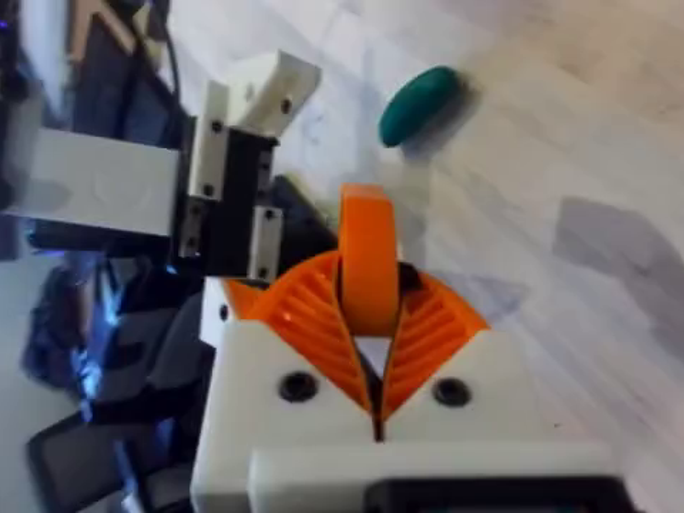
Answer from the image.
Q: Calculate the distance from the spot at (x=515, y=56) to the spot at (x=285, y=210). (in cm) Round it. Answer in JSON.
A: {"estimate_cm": 31}
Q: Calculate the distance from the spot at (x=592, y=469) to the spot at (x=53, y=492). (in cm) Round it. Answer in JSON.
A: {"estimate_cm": 211}
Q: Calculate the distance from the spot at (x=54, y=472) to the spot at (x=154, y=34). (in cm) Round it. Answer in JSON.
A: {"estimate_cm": 152}
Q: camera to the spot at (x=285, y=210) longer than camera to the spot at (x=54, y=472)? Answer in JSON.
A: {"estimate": false}
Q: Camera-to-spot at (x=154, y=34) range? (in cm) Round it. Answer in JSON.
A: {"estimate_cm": 110}
